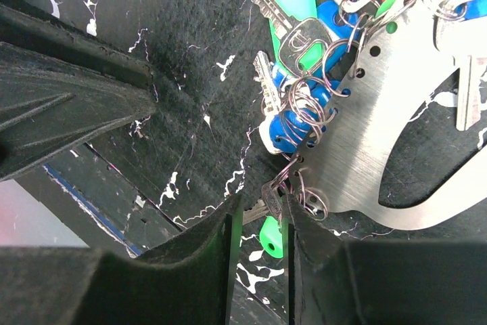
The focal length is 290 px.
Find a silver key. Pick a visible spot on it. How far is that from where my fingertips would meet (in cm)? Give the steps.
Where the fingertips would meet: at (260, 200), depth ≈ 14.9 cm
Silver key: at (272, 108), depth ≈ 15.3 cm
Forward = object depth − fingertip depth = 15.3 − 14.9 = 0.4 cm
Right of the fingertips ≈ 0.6 cm
Down from the fingertips ≈ -4.7 cm
Total distance = √(forward² + right² + down²) = √(0.4² + 0.6² + (-4.7)²) = 4.8 cm
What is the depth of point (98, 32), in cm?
18.5
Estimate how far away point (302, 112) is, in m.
0.143
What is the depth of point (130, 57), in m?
0.148
